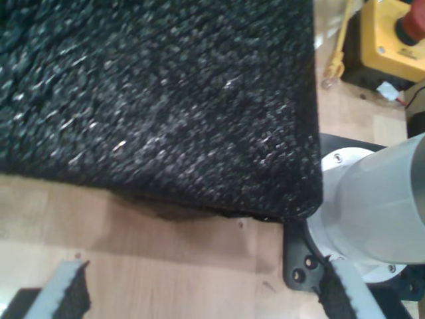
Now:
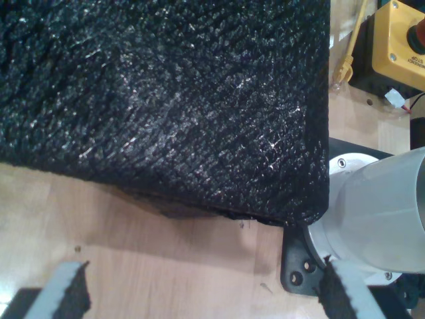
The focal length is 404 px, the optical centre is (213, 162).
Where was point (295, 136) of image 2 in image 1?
[285, 132]
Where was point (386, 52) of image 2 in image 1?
[375, 45]
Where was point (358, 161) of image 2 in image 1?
[355, 155]
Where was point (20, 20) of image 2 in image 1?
[4, 33]
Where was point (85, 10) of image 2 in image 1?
[68, 21]
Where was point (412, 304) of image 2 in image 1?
[419, 296]
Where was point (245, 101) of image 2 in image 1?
[232, 100]
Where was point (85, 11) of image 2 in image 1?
[68, 22]
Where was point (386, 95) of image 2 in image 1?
[378, 88]
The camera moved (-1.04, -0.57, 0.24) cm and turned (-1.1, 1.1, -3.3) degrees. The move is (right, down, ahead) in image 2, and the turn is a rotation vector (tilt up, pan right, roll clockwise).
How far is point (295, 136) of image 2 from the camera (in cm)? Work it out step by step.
Same point in image 1: (285, 132)
Lens distortion: small
With the camera's turn undone = (285, 132) rotated by (1.1, -1.1, 3.3) degrees = (279, 128)
Shift in x = 279 − 295 = -16 px
Pixels from centre = 279 − 213 = 66 px
Depth = (focal length × move right − pixels from centre × move ahead) ÷ shift = (404 × (-1.04) − 66 × 0.24) ÷ (-16) = (-420.16 − 15.84) ÷ (-16) = -436 ÷ (-16) = 27.2 cm
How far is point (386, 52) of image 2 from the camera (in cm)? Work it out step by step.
Same point in image 1: (375, 45)
Lens distortion: small
With the camera's turn undone = (375, 45) rotated by (1.1, -1.1, 3.3) degrees = (374, 47)
Shift in x = 374 − 386 = -12 px
Pixels from centre = 374 − 213 = 161 px
Depth = (focal length × move right − pixels from centre × move ahead) ÷ shift = (404 × (-1.04) − 161 × 0.24) ÷ (-12) = (-420.16 − 38.64) ÷ (-12) = -458.8 ÷ (-12) = 38.2 cm
